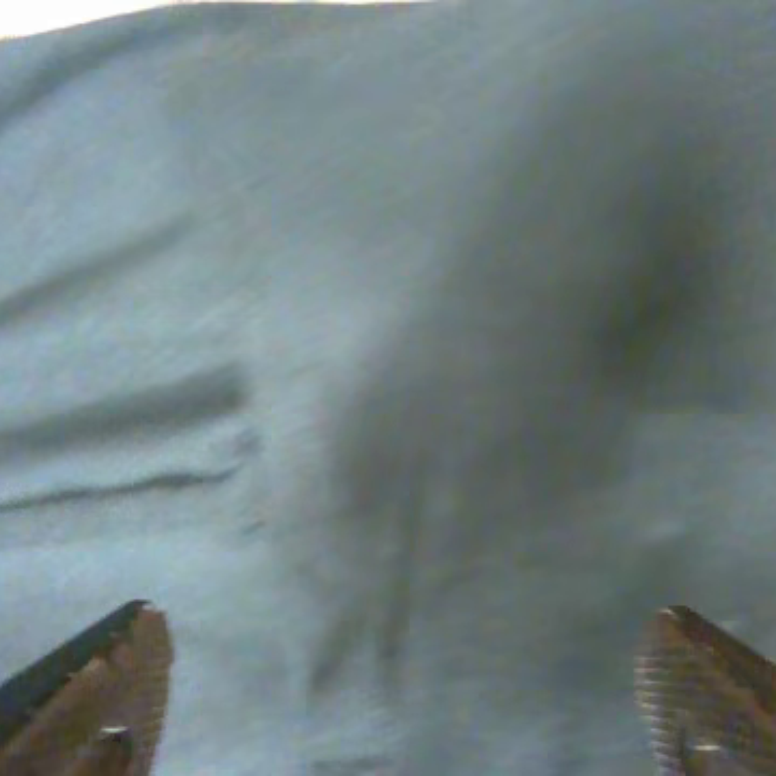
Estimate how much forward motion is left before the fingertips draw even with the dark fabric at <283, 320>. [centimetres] 9.4 centimetres
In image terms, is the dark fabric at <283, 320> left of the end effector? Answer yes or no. yes
